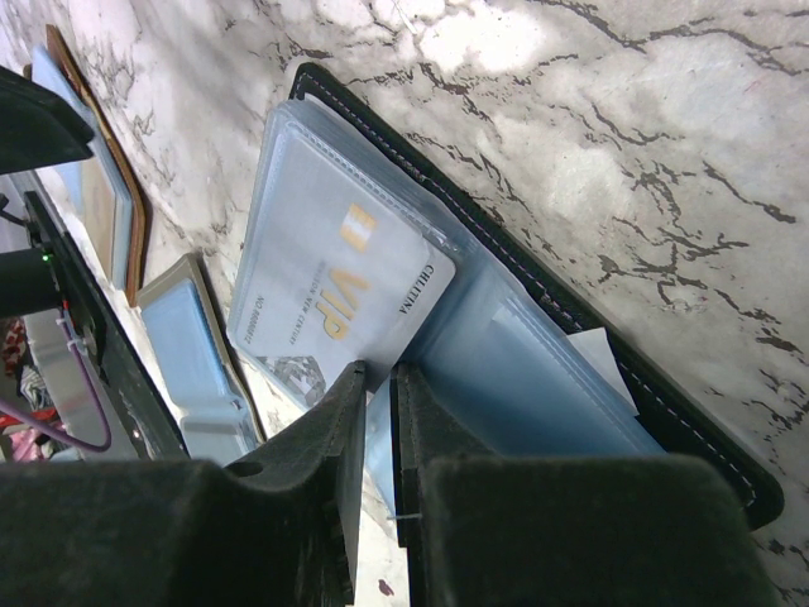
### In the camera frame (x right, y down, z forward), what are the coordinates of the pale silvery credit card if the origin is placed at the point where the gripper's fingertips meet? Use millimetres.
(-13, -26, -12)

